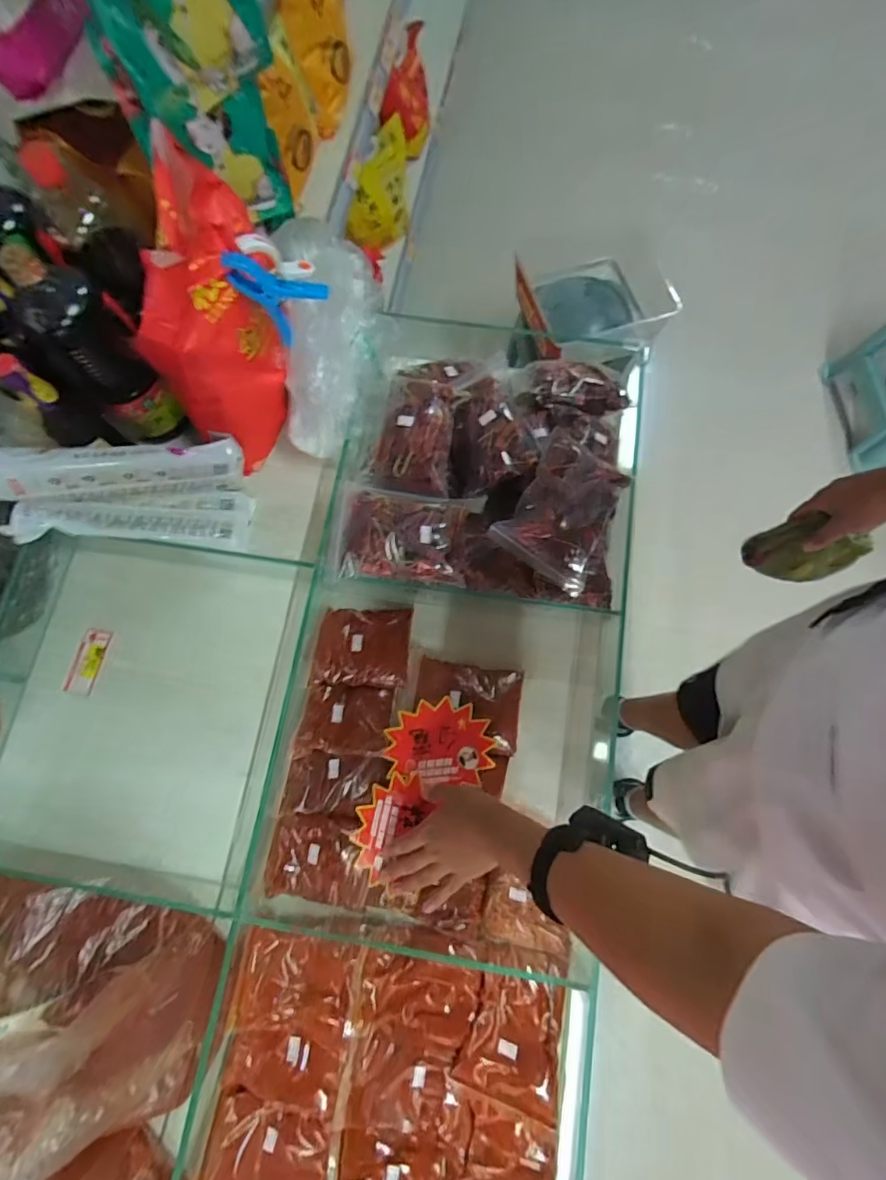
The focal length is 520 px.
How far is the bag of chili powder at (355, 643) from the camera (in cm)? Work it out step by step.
Opposite edges: (314, 649), (409, 649)
Physical span ~ 12.6 cm
Span in pixels = 409 - 314 = 95 px
Depth = focal length * physical span / span in pixels = 520 * 12.6 / 95 = 69.0 cm
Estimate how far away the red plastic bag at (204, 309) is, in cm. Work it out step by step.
Opposite edges: (159, 125), (246, 475)
Physical span ~ 45.8 cm
Span in pixels = sqrt((246 - 159)**2 + (475 - 125)**2) = 361 px
Depth = focal length * physical span / span in pixels = 520 * 45.8 / 361 = 66.0 cm
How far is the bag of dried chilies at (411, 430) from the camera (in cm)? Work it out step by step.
Opposite edges: (416, 378), (409, 493)
Physical span ~ 15.6 cm
Span in pixels = sqrt((416 - 409)**2 + (493 - 378)**2) = 115 px
Depth = focal length * physical span / span in pixels = 520 * 15.6 / 115 = 70.5 cm
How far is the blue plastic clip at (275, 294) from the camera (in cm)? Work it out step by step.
Opposite edges: (223, 253), (289, 348)
Physical span ~ 13.7 cm
Span in pixels = sqrt((289 - 223)**2 + (348 - 253)**2) = 116 px
Depth = focal length * physical span / span in pixels = 520 * 13.7 / 116 = 61.4 cm
